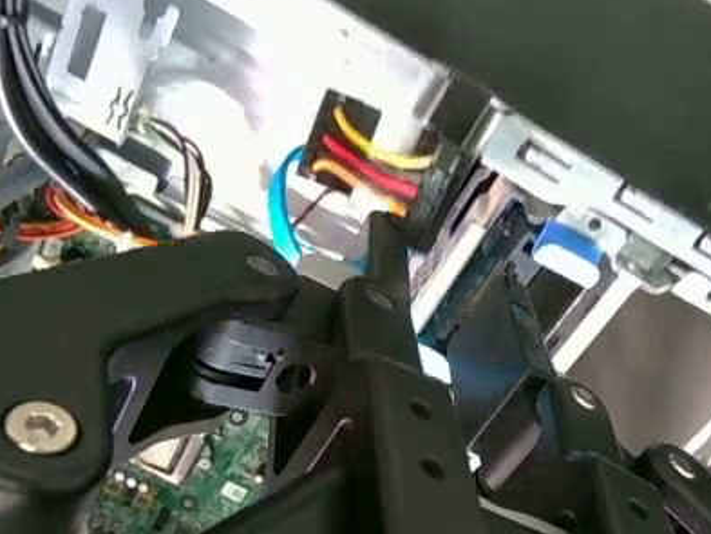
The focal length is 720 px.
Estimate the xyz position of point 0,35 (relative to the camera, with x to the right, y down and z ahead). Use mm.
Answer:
(-92, -60, 194)

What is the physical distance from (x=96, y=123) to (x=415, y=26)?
0.581ft

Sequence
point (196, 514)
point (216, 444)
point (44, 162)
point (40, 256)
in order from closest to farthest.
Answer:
point (44, 162) → point (40, 256) → point (216, 444) → point (196, 514)

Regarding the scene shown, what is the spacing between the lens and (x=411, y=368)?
103 millimetres

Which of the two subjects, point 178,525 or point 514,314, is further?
point 178,525

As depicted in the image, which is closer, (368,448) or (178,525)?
(368,448)

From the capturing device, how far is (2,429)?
0.215 feet

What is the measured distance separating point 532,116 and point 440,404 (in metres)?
0.077

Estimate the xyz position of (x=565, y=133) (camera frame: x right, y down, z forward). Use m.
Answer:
(0.043, -0.027, 0.147)

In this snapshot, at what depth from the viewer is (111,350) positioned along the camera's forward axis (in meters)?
0.082

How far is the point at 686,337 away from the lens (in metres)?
0.238

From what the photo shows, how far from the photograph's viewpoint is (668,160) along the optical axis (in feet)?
0.481

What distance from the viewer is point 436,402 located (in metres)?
0.093

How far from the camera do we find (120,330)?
0.277ft

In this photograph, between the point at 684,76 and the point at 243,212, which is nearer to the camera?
the point at 684,76

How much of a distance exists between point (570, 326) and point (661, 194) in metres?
0.050

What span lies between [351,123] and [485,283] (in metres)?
0.055

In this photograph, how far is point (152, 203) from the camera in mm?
350

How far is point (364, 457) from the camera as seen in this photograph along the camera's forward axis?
8.3 cm

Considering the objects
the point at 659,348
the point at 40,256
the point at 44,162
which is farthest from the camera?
the point at 40,256

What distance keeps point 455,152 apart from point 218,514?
0.334 m

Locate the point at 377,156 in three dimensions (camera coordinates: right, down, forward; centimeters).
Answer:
(0.5, -2.5, 16.6)

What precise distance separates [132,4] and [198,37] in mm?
62
